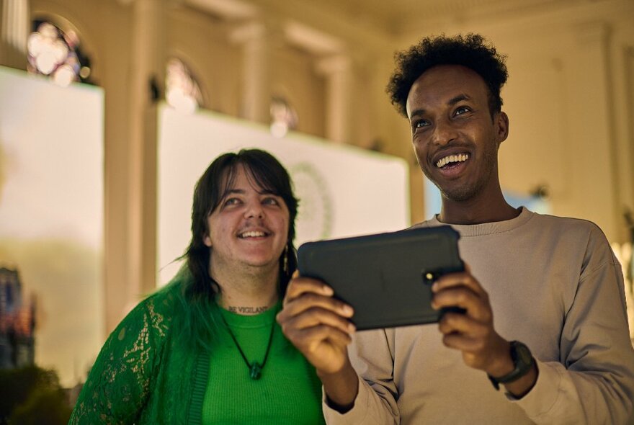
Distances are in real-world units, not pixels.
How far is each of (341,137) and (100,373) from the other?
7.46 metres

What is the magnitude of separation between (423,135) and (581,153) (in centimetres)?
764

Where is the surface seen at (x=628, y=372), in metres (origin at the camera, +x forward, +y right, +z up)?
(1.42, 0.61, -0.31)

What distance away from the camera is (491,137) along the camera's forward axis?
1.72 metres

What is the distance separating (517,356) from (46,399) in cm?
247

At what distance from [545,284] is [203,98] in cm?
737

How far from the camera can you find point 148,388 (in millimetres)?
2066

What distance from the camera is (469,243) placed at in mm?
1660

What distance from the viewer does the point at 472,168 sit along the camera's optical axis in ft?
5.47

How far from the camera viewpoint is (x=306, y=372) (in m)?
2.14

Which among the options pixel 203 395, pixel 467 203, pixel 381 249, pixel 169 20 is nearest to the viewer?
pixel 381 249

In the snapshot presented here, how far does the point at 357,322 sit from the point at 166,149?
14.0ft

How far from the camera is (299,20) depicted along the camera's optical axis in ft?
28.2

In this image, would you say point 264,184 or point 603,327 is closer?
point 603,327

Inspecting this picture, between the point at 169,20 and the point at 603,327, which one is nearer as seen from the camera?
the point at 603,327

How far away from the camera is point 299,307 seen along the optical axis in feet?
4.26

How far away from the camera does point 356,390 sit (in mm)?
1452

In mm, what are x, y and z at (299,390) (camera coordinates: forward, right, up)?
(2084, -51, -515)

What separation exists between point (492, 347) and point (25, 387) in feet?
8.39

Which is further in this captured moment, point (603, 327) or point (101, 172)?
point (101, 172)

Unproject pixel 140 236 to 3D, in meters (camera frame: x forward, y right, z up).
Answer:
(6.32, -1.55, -0.21)

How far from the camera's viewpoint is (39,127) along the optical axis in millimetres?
4219

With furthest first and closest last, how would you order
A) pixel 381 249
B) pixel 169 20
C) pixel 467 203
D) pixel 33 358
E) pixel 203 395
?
pixel 169 20 > pixel 33 358 > pixel 203 395 > pixel 467 203 > pixel 381 249
